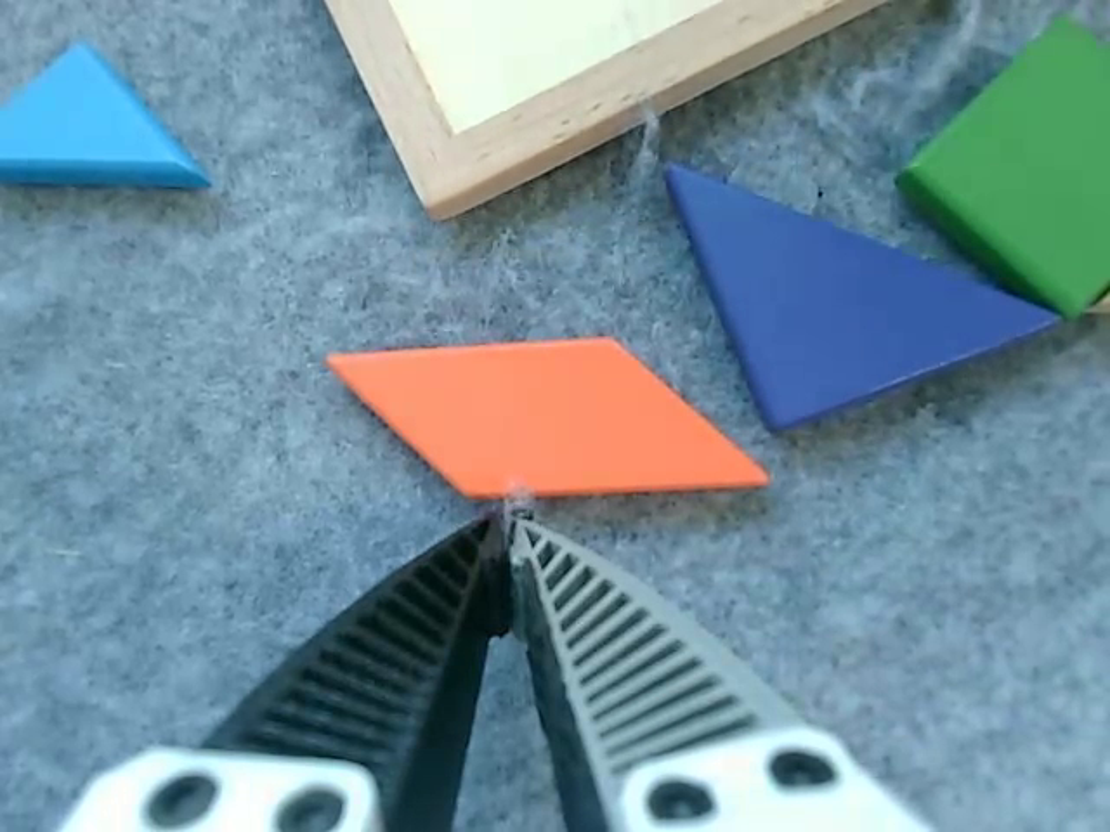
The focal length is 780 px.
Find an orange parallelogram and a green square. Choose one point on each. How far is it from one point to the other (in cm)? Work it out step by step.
Orange parallelogram: pixel (547, 418), depth ≈ 12.6 cm
Green square: pixel (1024, 165), depth ≈ 12.1 cm
Offset across the image ≈ 8.3 cm
Depth offset = 12.6 − 12.1 = 0.5 cm
Total distance = √(offset across the image² + depth offset²) = √(8.3² + 0.5²) = 8.3 cm
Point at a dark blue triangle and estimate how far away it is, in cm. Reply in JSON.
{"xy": [833, 295], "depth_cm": 12.3}
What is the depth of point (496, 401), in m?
0.127
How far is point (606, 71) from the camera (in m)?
0.128
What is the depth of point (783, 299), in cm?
12.4
